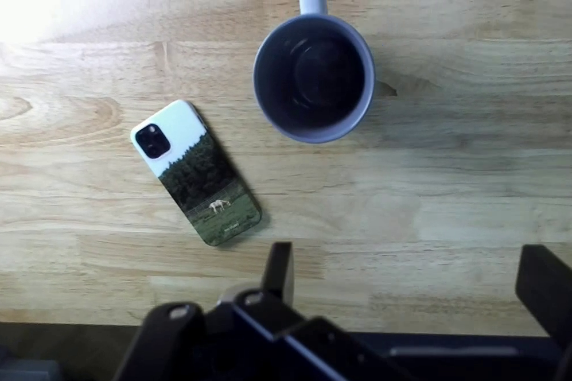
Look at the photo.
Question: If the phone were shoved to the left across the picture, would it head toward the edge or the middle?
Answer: the edge

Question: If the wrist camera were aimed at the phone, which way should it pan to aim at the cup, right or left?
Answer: right

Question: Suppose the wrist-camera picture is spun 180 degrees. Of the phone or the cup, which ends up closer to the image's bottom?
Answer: the cup

